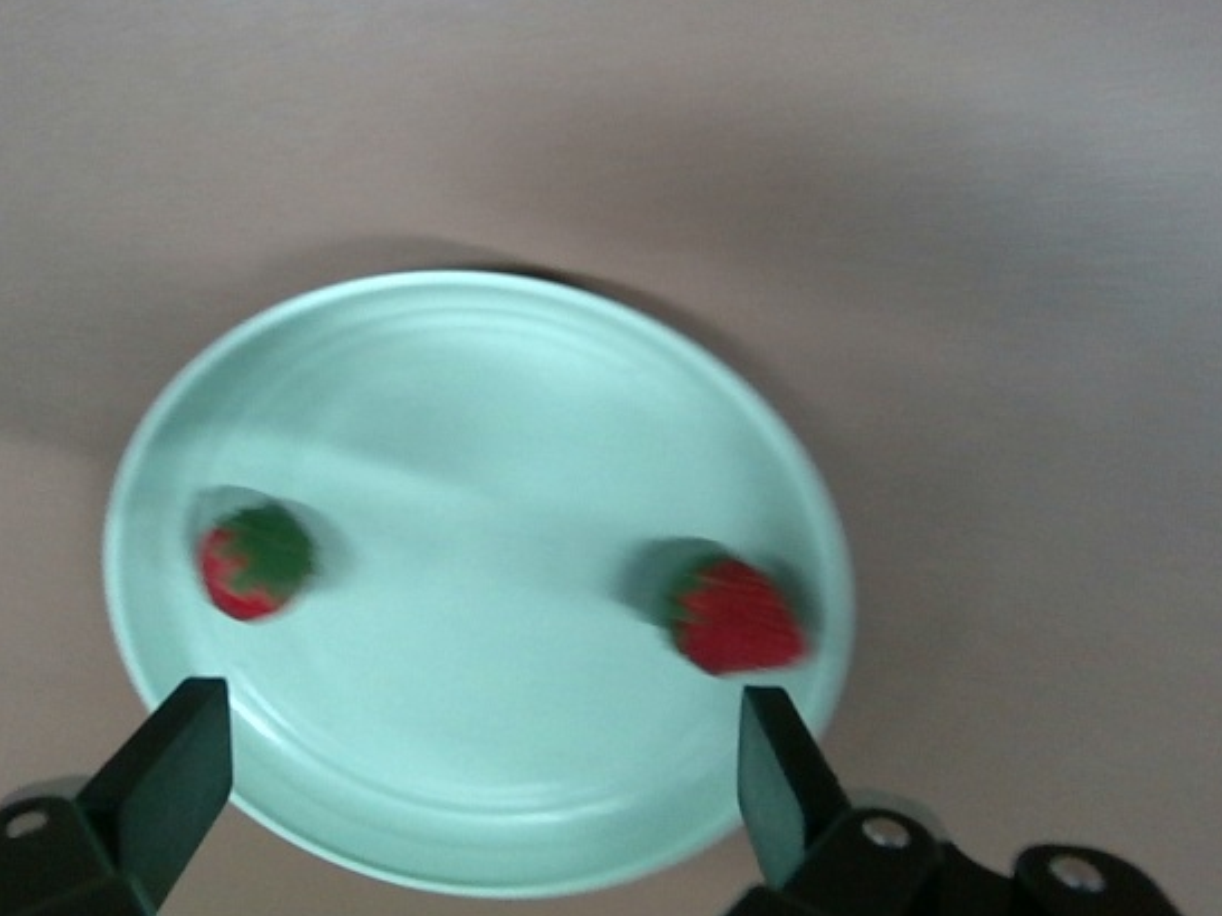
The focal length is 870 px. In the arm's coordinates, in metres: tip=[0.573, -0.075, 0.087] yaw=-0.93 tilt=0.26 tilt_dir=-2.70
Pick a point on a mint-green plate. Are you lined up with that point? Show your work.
Mint-green plate: pixel (461, 720)
Spot straight below the gripper: (520, 523)
Error right in the picture ≈ -0.021 m
Error up in the picture ≈ -0.069 m
Picture right, in the arm's axes = (cos(yaw), sin(yaw)) = (cos(-0.93), sin(-0.93)) = (0.598, -0.802)
Picture up, in the arm's axes = (-sin(yaw), cos(yaw)) = (0.802, 0.598)
Move = error right × picture right + error up × picture up = -0.021 × (0.598, -0.802) + (-0.069) × (0.802, 0.598) = (-0.068, -0.024) m
New position = tip + move = (0.573, -0.075) + (-0.068, -0.024) = (0.505, -0.099) m
Length of the move = √((-0.068)² + (-0.024)²) = 0.072 m
Lined up (within 0.02 m)? 0.072 ≥ 0.02, so no
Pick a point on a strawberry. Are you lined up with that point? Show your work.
Strawberry: pixel (729, 619)
Spot straight below the gripper: (520, 523)
Error right in the picture ≈ 0.056 m
Error up in the picture ≈ -0.017 m
Picture right, in the arm's axes = (cos(yaw), sin(yaw)) = (cos(-0.93), sin(-0.93)) = (0.598, -0.802)
Picture up, in the arm's axes = (-sin(yaw), cos(yaw)) = (0.802, 0.598)
Move = error right × picture right + error up × picture up = 0.056 × (0.598, -0.802) + (-0.017) × (0.802, 0.598) = (0.020, -0.055) m
New position = tip + move = (0.573, -0.075) + (0.020, -0.055) = (0.593, -0.130) m
Length of the move = √(0.020² + (-0.055)²) = 0.059 m
Lined up (within 0.02 m)? 0.059 ≥ 0.02, so no
